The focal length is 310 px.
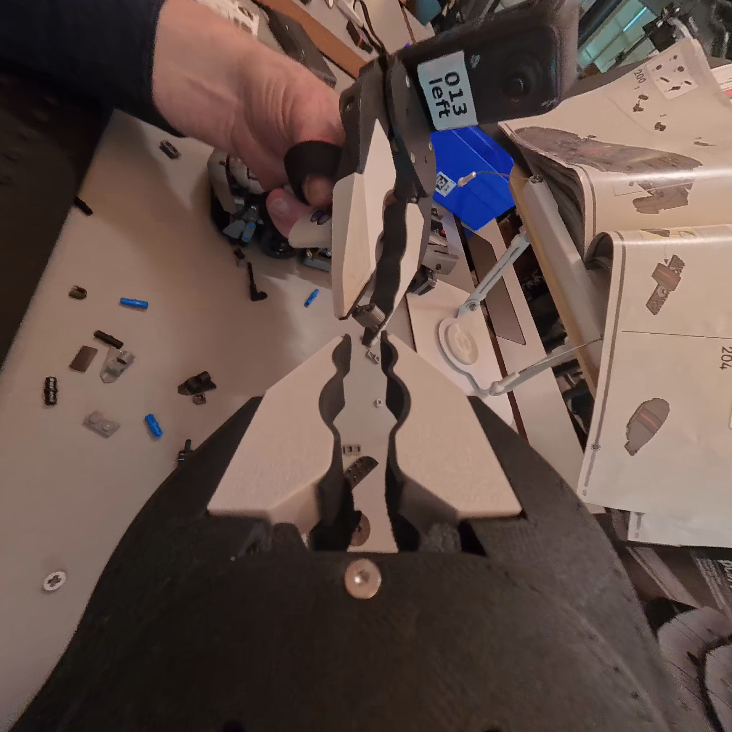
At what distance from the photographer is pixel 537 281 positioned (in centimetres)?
194.7

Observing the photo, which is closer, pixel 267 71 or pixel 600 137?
pixel 267 71

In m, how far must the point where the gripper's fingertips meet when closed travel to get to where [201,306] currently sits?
0.17

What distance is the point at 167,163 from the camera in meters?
0.29

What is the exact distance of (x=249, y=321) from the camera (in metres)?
0.27

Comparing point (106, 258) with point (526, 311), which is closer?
point (106, 258)

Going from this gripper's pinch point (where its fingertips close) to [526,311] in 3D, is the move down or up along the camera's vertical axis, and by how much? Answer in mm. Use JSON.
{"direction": "up", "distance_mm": 95}

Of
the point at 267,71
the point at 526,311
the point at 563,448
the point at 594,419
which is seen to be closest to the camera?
the point at 267,71

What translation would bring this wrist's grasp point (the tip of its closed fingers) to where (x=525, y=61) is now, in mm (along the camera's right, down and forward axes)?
(79, -136, -1)

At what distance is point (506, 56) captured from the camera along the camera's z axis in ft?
0.51

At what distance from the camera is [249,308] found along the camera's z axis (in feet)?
0.90

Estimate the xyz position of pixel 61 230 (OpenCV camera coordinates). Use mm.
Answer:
(-214, -95, 216)

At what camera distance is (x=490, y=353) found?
0.47 metres

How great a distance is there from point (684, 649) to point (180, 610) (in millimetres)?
452

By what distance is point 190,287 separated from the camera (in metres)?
0.25

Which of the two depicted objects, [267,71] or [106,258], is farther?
[106,258]

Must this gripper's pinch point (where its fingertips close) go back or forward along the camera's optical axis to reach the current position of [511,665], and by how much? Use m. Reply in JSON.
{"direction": "back", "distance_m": 0.112}

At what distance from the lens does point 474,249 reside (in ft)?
1.97

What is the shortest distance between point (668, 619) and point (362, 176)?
46.1 cm

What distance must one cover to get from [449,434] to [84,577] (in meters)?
0.20

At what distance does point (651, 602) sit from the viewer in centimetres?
30.3

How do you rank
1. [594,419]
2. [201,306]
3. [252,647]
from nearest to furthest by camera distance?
[252,647]
[594,419]
[201,306]

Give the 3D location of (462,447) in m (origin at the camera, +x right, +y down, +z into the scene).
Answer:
(0.024, 0.021, 0.078)

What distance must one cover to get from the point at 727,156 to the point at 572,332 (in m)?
0.20

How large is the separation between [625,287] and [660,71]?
0.32 m

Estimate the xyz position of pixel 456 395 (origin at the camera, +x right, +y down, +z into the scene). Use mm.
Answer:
(28, 9, 95)

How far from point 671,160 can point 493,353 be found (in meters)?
0.27
